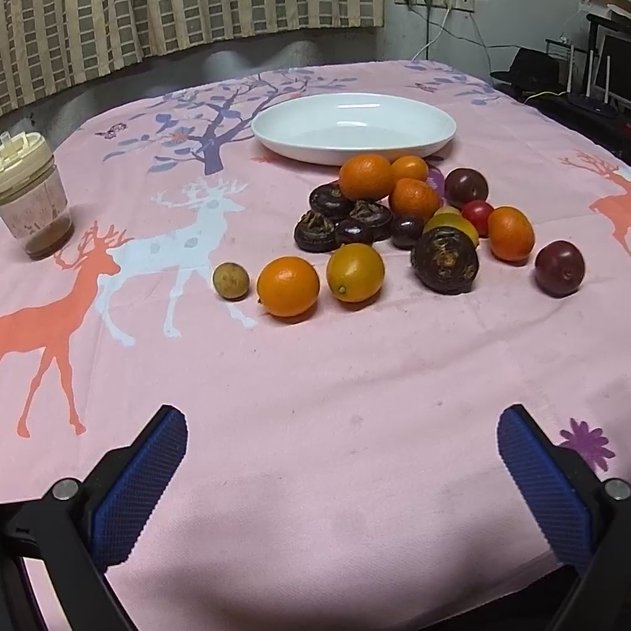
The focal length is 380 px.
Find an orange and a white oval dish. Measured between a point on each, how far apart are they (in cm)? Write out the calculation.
Orange: pixel (289, 280), depth ≈ 22.6 cm
White oval dish: pixel (320, 129), depth ≈ 48.3 cm
Difference across the image ≈ 22.5 cm
Depth difference = 48.3 - 22.6 = 25.7 cm
Straight-line distance = √(difference across the image² + depth difference²) = √(22.5² + 25.7²) = 34.2 cm
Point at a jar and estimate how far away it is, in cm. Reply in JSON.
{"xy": [25, 188], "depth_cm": 25.6}
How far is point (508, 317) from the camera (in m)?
0.235
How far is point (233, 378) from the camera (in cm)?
20.8
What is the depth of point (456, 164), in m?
0.406
